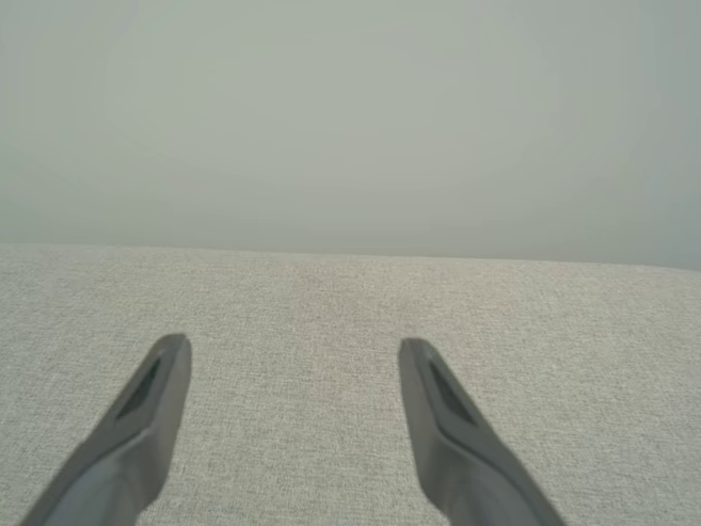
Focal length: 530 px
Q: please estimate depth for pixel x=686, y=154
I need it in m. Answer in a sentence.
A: The picture puts pixel x=686, y=154 at a depth of 0.633 meters.
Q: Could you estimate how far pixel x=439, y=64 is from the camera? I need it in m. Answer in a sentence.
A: The estimated depth of pixel x=439, y=64 from the camera is 0.590 meters.
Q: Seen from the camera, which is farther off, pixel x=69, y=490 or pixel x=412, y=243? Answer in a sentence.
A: Checking pixel x=69, y=490 against pixel x=412, y=243, the farther from the camera turns out to be pixel x=412, y=243.
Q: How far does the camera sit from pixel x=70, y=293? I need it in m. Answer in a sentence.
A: The camera is separated from pixel x=70, y=293 by 0.379 meters.
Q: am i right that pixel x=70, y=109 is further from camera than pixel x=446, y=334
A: Yes
